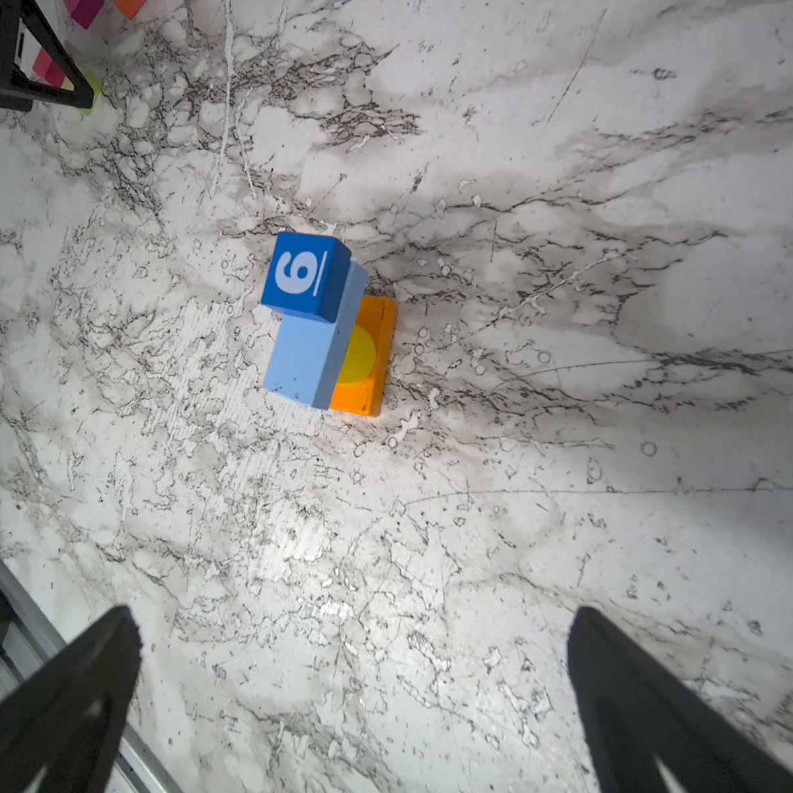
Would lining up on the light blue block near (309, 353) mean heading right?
No

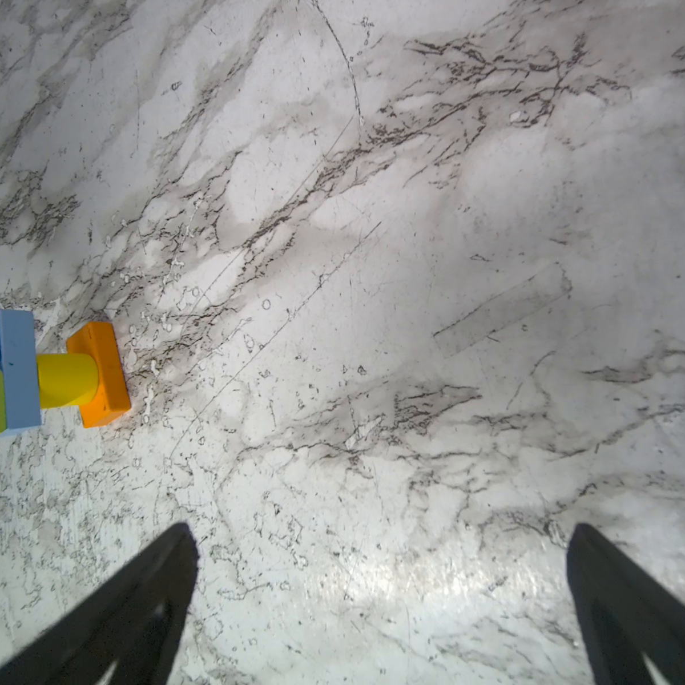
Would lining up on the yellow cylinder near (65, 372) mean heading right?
No

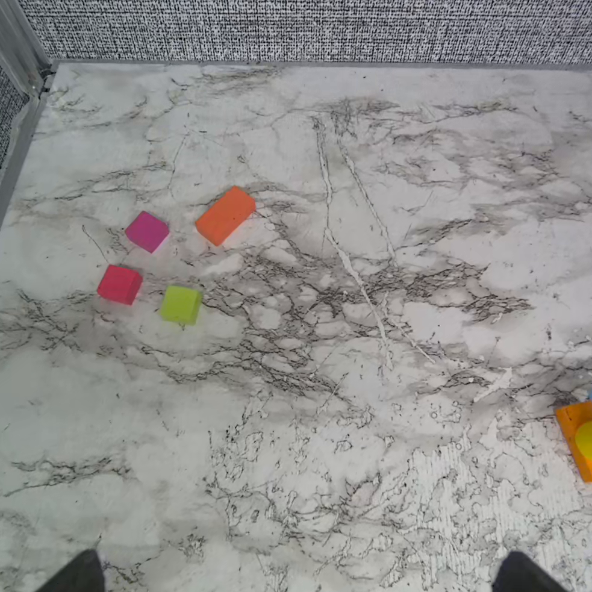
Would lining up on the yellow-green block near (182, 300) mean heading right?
No

